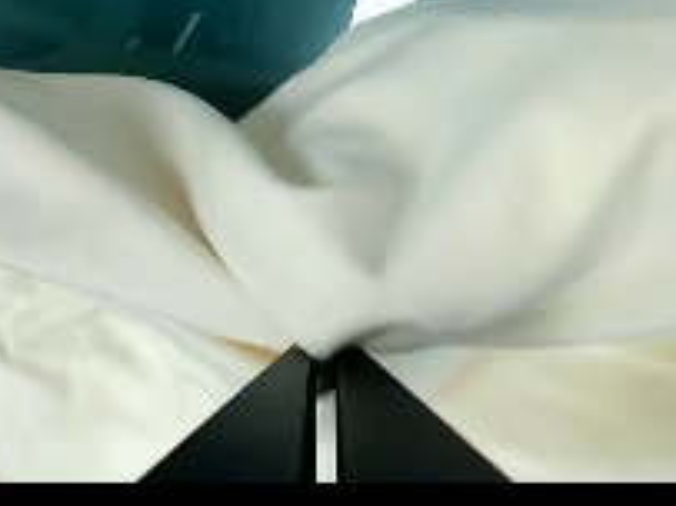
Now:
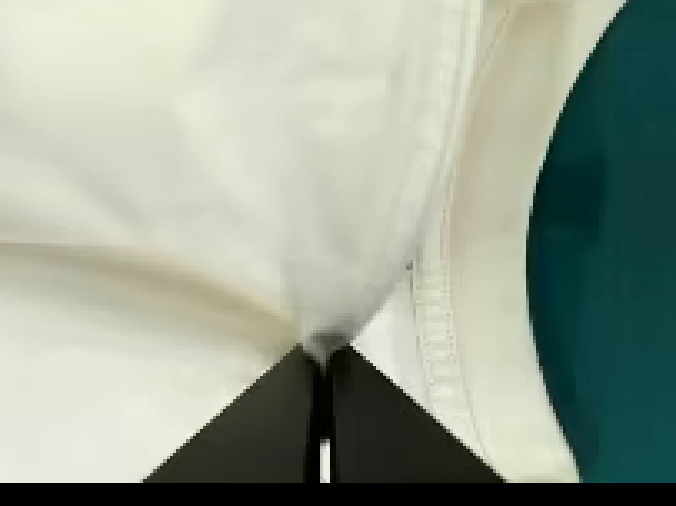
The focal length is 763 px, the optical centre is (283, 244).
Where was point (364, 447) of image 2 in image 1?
on the gripper
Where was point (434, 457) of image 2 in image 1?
on the gripper
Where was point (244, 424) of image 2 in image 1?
on the gripper
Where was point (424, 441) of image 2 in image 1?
on the gripper
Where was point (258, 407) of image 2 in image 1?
on the gripper
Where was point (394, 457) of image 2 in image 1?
on the gripper
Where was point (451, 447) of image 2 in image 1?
on the gripper
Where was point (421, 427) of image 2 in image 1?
on the gripper
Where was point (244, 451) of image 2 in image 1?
on the gripper
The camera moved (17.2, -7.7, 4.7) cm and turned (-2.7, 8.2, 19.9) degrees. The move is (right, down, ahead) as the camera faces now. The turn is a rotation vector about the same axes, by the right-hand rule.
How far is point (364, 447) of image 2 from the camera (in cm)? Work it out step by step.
Match in image 1: it moves with the camera, so can't triangulate
Depth by eye ≈ 11.3 cm
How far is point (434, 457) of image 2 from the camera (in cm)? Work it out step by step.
Match in image 1: it moves with the camera, so can't triangulate
Depth by eye ≈ 10.8 cm
